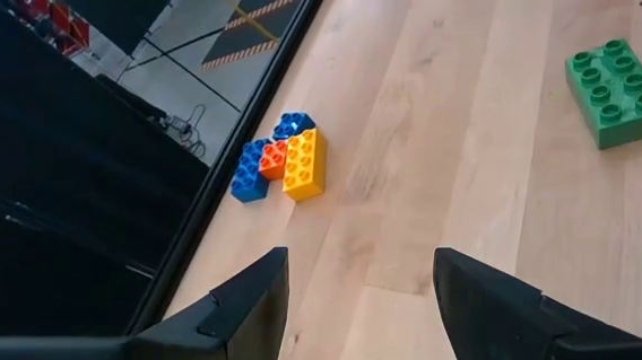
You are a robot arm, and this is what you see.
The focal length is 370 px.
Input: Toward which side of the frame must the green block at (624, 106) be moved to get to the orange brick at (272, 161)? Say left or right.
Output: Left
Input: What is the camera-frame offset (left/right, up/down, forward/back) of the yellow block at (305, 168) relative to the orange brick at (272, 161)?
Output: Right 3.4 centimetres, down 1.0 centimetres, back 3.3 centimetres
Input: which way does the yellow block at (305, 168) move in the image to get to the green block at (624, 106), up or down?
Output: Up
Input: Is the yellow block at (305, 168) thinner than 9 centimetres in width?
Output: Yes
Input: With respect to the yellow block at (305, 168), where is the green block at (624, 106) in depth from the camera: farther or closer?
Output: Closer
